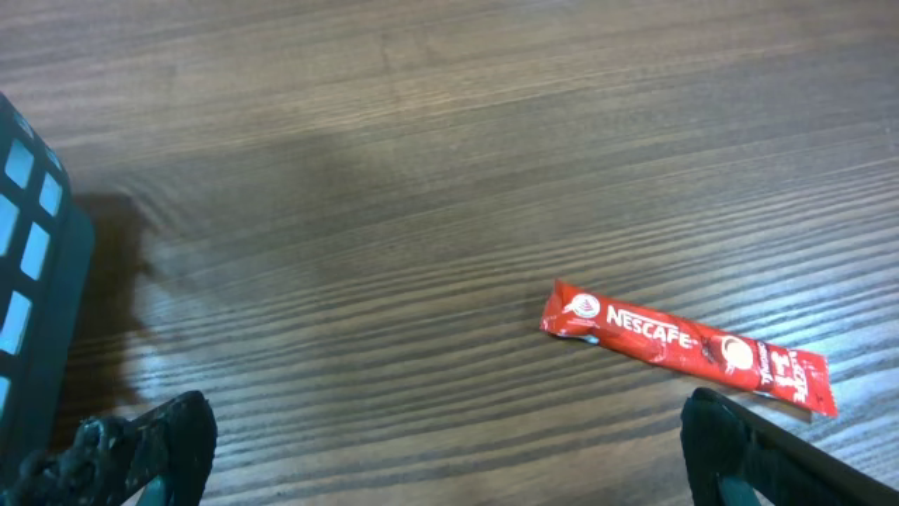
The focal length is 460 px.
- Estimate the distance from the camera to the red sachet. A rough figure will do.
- 24 centimeters
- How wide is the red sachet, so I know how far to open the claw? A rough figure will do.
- 3 centimeters
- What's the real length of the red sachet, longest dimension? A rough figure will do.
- 15 centimeters
